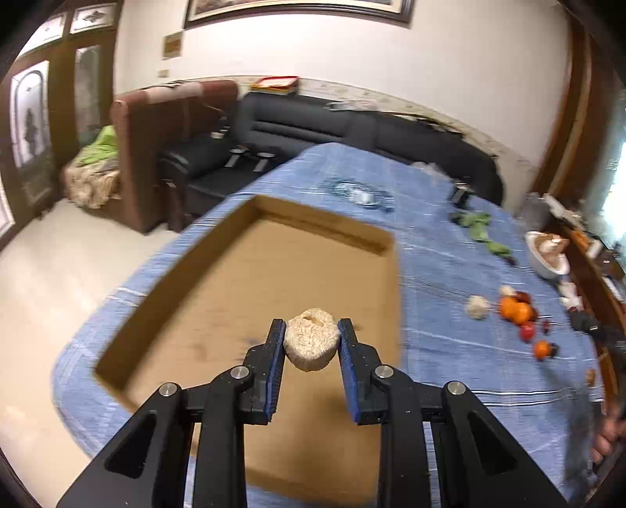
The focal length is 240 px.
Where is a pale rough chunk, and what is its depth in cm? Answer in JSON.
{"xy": [312, 344], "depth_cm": 10.1}
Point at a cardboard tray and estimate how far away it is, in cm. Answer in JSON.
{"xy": [321, 229], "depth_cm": 33.0}
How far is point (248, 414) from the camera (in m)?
0.063
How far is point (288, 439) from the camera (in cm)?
14.0
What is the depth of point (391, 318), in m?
0.212
